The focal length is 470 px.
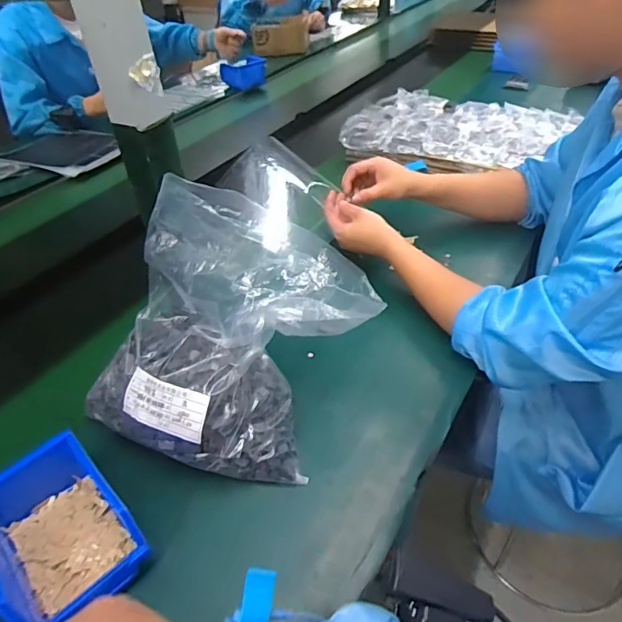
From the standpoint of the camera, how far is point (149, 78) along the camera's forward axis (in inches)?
16.86

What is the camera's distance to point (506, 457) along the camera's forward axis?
2.342 feet

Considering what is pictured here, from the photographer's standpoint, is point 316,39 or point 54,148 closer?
point 54,148

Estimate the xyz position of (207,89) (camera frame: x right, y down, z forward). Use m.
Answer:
(-0.360, -0.771, 1.640)

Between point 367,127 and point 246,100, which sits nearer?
point 367,127

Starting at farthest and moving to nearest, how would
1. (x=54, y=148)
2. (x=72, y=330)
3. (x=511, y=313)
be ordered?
(x=54, y=148) > (x=72, y=330) > (x=511, y=313)

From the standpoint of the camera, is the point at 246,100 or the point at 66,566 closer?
the point at 66,566

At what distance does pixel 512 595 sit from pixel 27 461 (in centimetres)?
107.2

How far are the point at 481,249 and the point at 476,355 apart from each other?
313 mm

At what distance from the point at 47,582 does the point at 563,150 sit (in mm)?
857

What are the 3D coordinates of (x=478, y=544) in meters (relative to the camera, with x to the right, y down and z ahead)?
(0.400, 0.557, 1.124)

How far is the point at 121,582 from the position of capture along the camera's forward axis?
412mm

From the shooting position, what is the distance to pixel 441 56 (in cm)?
173.9

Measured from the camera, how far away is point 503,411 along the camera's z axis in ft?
2.38

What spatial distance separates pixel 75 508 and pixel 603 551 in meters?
1.11

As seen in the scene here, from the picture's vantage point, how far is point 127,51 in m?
0.40

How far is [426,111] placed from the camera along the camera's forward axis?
3.619 ft

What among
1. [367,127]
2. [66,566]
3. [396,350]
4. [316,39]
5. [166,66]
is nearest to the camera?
[66,566]

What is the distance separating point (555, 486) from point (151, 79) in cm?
74.3

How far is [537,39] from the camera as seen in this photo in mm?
531

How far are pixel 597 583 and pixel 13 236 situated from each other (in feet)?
4.76

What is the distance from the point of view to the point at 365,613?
0.30 meters

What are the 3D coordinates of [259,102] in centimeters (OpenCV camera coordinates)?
(-15.7, -63.3, 142.8)
